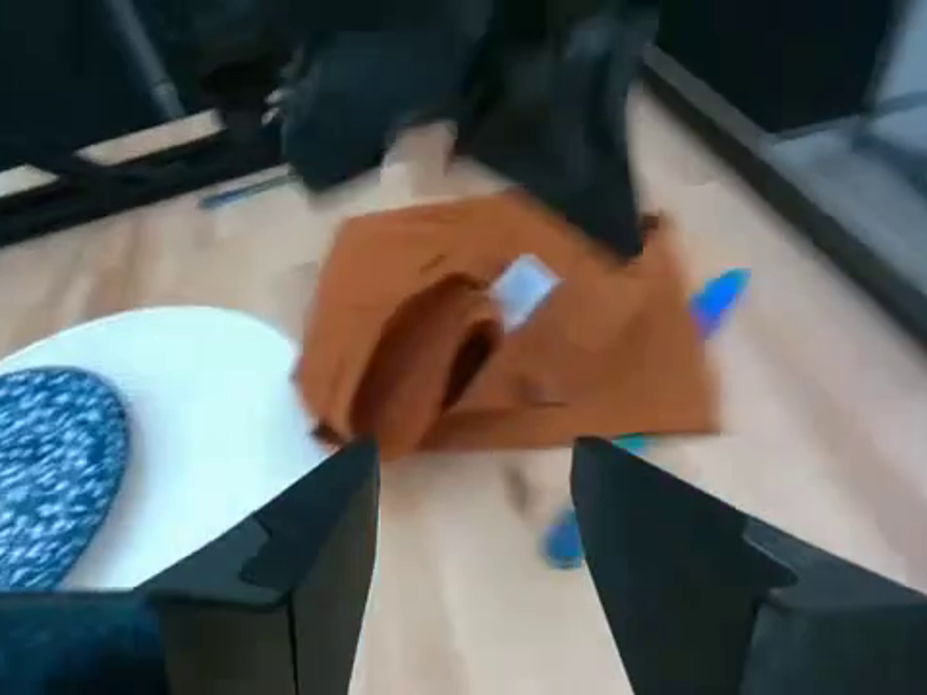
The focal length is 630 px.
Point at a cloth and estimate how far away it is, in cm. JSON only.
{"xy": [418, 377], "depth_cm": 33.9}
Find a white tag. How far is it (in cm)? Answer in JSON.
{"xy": [530, 280], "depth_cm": 40.5}
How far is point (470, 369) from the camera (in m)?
0.358
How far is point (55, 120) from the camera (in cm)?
131.1
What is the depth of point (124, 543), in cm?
34.2
